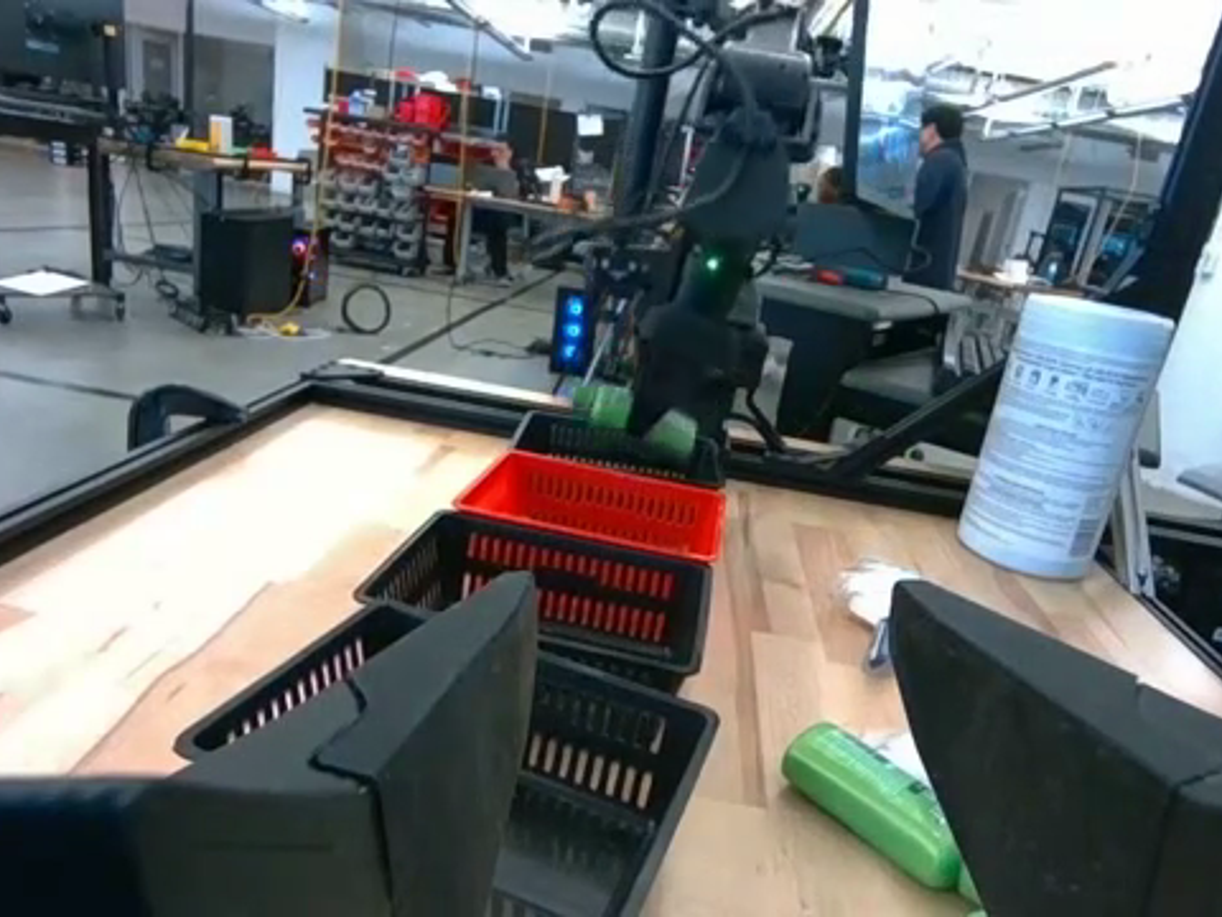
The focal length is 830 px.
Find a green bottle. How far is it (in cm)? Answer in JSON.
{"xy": [851, 780], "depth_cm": 32.5}
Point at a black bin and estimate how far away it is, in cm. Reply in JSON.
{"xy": [625, 597], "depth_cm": 43.6}
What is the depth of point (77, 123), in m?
2.767
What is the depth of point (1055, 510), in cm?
63.2
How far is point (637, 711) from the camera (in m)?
0.320
